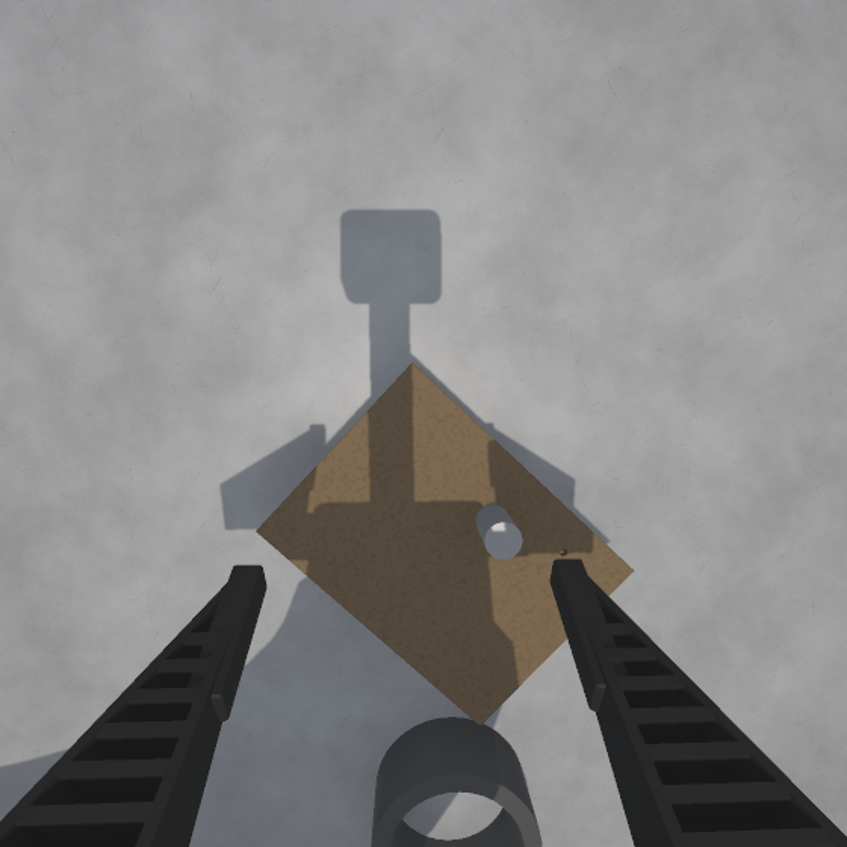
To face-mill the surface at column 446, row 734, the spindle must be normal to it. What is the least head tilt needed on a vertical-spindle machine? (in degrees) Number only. 90
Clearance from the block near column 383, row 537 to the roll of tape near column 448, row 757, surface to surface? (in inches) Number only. 1.2
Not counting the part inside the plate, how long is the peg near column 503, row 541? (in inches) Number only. 1.2
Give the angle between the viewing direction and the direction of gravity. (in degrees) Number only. 6
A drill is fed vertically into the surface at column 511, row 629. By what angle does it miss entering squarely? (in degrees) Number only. 0
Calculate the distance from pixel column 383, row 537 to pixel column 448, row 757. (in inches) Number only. 5.5
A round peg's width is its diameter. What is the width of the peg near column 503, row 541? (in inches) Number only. 0.7
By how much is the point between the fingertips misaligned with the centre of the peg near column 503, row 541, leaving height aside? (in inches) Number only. 2.0
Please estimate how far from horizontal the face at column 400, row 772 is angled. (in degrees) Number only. 90
